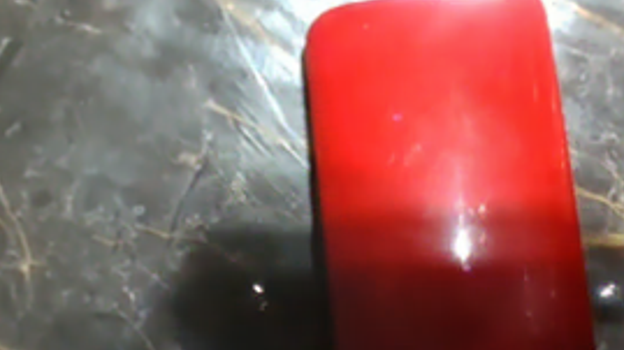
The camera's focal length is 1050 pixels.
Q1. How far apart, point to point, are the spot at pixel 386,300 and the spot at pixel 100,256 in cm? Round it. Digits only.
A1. 8

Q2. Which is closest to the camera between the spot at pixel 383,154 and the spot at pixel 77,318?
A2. spot at pixel 383,154

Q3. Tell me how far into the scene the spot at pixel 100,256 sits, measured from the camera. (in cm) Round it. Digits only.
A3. 24

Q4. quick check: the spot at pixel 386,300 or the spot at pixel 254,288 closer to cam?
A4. spot at pixel 386,300

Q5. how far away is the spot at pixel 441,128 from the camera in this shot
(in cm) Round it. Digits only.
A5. 19

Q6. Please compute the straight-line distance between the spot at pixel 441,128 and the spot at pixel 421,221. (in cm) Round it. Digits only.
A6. 2

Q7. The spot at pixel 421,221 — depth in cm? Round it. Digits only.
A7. 18

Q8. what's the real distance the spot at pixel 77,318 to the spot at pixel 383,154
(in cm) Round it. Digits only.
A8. 9

